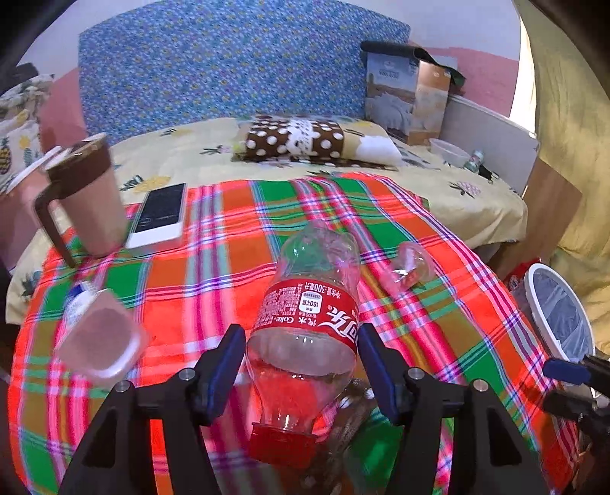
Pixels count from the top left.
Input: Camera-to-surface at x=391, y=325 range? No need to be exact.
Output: It's about 18 centimetres away.
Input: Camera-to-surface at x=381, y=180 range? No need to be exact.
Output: It's about 37 centimetres away.
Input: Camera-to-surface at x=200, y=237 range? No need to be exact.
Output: It's about 24 centimetres away.
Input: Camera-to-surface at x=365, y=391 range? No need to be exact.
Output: It's about 14 centimetres away.
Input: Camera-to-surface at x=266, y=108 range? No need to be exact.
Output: It's about 105 centimetres away.
